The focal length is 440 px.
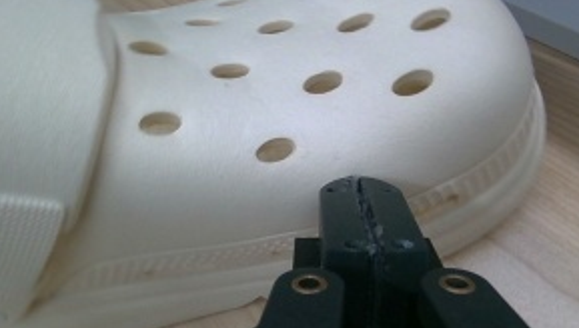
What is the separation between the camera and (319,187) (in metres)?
0.101

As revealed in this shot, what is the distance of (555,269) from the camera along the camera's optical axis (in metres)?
0.129

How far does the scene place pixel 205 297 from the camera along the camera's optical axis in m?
0.134

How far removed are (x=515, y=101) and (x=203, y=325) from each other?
120mm

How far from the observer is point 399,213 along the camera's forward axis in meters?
0.084

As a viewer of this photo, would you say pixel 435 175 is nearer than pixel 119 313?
Yes

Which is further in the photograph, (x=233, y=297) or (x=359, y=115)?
(x=233, y=297)

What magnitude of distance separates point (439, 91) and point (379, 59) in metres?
0.019

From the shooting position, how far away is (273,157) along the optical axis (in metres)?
0.102

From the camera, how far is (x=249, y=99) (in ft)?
0.350

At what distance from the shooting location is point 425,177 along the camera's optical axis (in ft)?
0.340

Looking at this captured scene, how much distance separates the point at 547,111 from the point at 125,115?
145 millimetres

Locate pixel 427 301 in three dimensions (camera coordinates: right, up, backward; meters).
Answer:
(0.022, -0.022, -0.066)

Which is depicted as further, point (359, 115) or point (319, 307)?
point (359, 115)

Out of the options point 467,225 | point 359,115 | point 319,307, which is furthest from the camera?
point 467,225

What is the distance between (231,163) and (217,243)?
0.023m

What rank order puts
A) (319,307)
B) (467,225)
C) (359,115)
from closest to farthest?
(319,307) < (359,115) < (467,225)

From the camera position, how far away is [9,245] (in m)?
0.117

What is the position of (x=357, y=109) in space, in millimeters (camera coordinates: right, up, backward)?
(16, 13, -101)

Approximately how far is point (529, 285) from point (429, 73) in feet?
0.254

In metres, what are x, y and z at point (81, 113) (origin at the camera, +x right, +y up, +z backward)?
(-0.052, 0.013, -0.113)

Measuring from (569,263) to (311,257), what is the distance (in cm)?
9.5

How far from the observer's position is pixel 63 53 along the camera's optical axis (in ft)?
0.386
